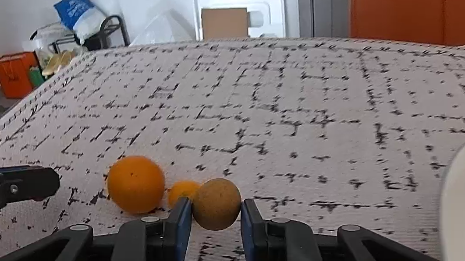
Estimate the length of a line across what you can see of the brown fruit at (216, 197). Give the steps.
Physical size ≈ 2.1 cm
Edge pixels: (216, 178), (216, 230)
Size in the image = 230 − 178 = 52 px
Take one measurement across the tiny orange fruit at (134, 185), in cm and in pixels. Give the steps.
Physical size ≈ 3.7 cm
Edge pixels: (107, 185), (164, 185)
Size in the image = 164 − 107 = 57 px
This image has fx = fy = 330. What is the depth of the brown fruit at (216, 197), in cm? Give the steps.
Distance = focal length × physical size ÷ size in the image = 330 × 2.1 ÷ 52 = 13.3 cm
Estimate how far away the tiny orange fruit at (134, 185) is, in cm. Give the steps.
Distance = focal length × physical size ÷ size in the image = 330 × 3.7 ÷ 57 = 21.4 cm
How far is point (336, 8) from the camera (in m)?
1.455
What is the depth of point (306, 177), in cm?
21.5
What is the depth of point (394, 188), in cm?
19.2
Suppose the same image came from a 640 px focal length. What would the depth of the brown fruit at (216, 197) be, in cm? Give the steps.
Distance = focal length × physical size ÷ size in the image = 640 × 2.1 ÷ 52 = 25.8 cm
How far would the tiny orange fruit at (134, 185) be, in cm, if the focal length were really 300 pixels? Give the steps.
Distance = focal length × physical size ÷ size in the image = 300 × 3.7 ÷ 57 = 19.5 cm
